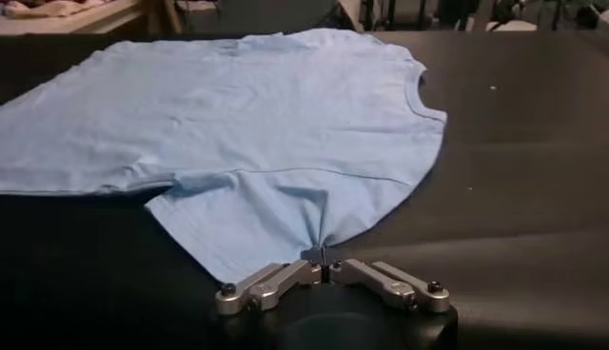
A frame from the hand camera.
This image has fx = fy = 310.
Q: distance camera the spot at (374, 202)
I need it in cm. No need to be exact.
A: 25
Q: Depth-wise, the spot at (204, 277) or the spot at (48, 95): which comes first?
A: spot at (204, 277)
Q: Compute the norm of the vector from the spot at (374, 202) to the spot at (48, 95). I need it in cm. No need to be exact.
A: 41
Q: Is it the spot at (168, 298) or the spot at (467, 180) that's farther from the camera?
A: spot at (467, 180)
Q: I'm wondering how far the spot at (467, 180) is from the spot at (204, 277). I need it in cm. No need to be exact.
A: 23
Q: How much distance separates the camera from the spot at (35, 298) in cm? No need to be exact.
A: 21
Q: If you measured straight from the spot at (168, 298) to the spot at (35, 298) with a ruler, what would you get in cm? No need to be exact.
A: 9
